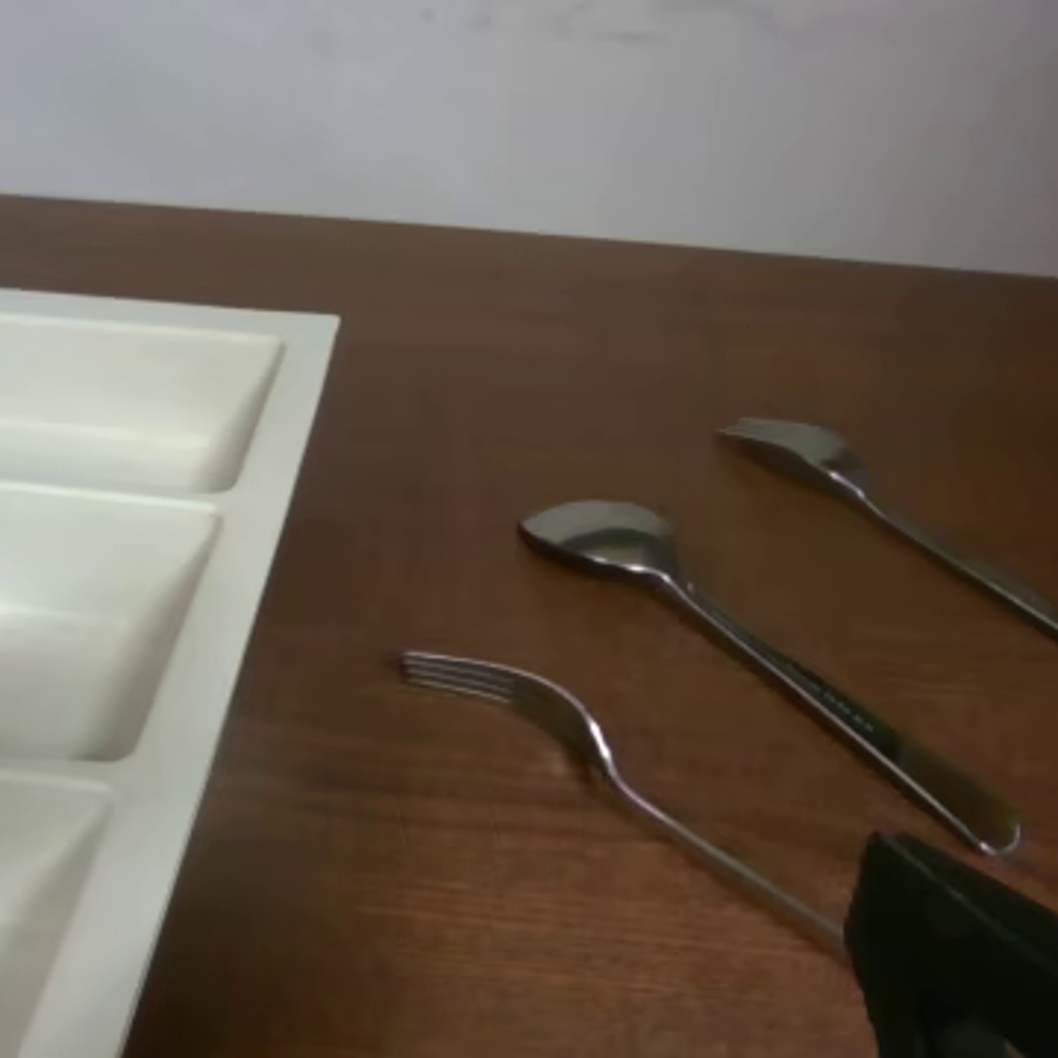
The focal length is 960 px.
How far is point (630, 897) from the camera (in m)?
0.26
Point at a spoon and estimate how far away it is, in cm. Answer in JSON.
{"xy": [609, 539], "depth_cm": 35.1}
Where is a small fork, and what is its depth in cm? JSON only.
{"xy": [536, 700], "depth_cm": 30.4}
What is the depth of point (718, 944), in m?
0.25
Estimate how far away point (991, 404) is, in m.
0.46
